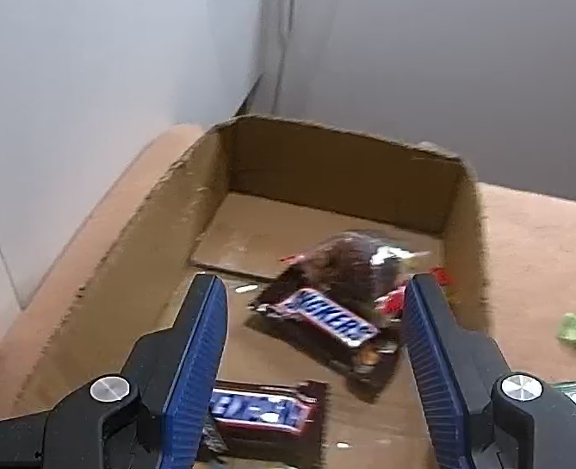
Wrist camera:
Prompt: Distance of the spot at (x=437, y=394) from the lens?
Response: 9.0 centimeters

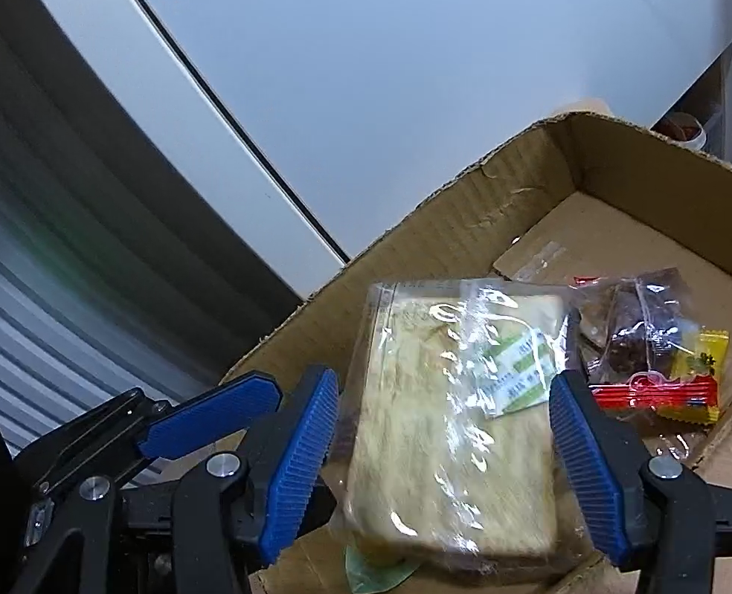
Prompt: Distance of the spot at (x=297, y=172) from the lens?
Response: 27.6 centimeters

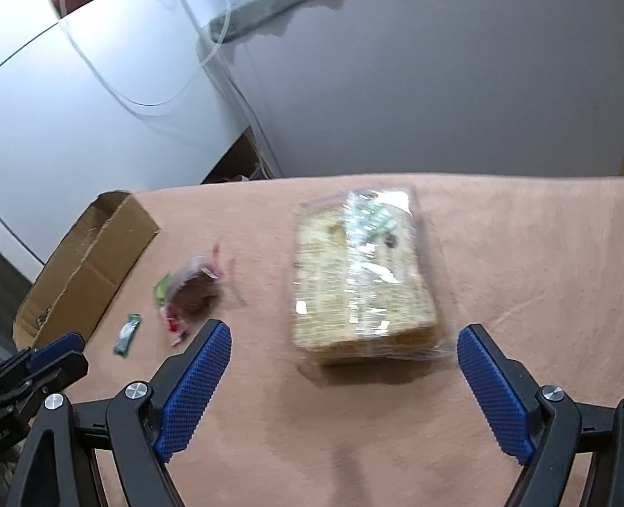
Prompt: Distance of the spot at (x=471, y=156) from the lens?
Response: 64.3 centimeters

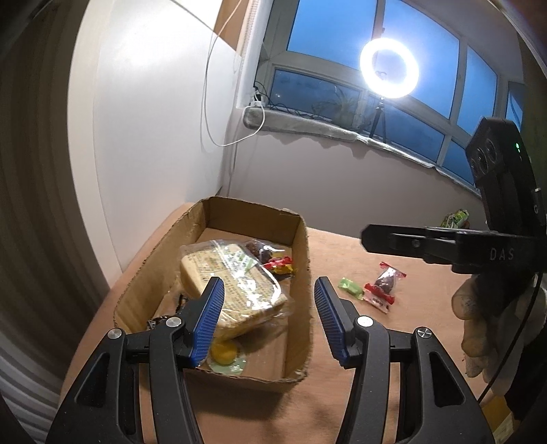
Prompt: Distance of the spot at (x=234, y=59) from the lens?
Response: 49.7 centimeters

